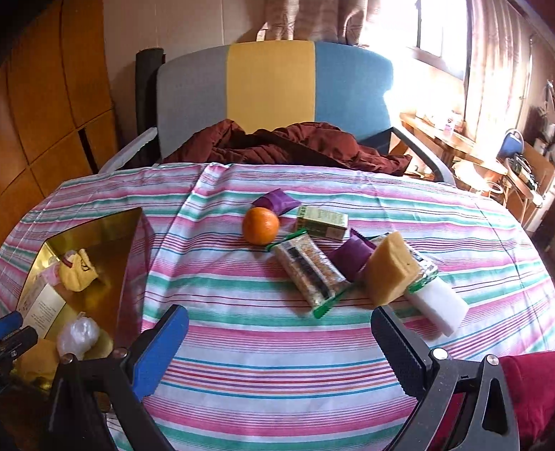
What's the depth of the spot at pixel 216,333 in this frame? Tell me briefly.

20.1 cm or so.

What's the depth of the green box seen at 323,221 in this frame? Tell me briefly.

29.2 cm or so.

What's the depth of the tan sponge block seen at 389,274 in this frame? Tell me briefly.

20.1 cm or so.

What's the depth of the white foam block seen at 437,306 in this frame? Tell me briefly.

19.7 cm or so.

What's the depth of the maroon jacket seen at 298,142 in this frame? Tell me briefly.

55.4 cm or so.

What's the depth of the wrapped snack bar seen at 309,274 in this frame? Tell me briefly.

24.0 cm or so.

